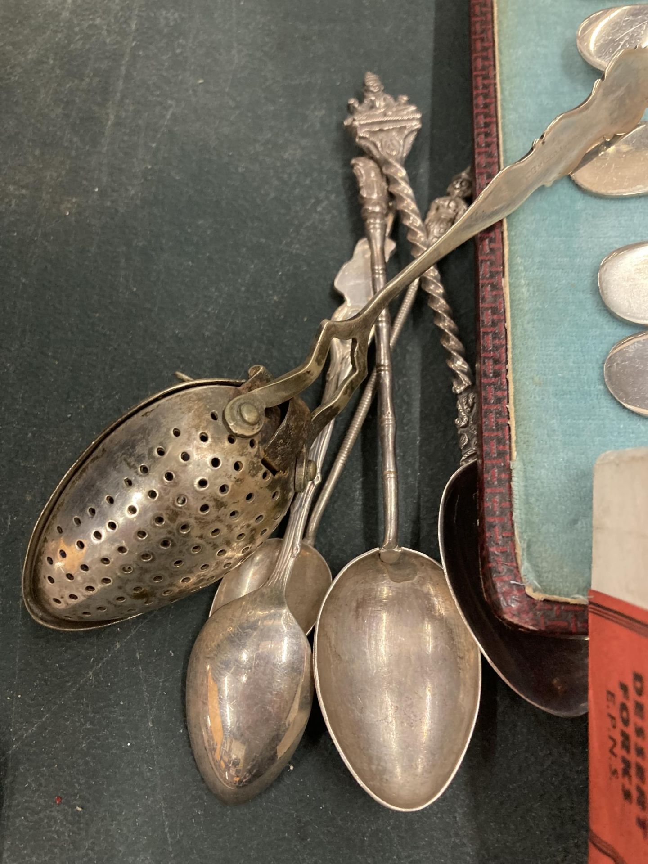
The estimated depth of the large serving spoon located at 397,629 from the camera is 16.6 cm.
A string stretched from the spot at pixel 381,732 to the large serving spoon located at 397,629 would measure 2.2 cm.
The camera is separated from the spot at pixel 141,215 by 17.8 cm.
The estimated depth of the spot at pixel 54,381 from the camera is 17.2 cm.
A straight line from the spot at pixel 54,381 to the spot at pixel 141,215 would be 4.4 cm long.
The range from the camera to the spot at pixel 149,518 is 14.1 cm.
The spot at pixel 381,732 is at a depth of 16.0 cm.
